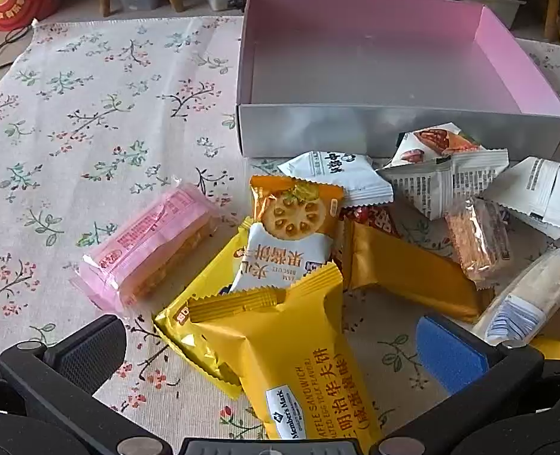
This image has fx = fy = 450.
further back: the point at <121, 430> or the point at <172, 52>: The point at <172, 52>
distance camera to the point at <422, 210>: 0.254 m
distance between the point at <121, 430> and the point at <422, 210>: 0.222 m
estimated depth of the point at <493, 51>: 0.388 m
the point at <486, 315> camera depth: 0.205 m
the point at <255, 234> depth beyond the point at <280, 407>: 0.054 m
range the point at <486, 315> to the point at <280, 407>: 0.113 m
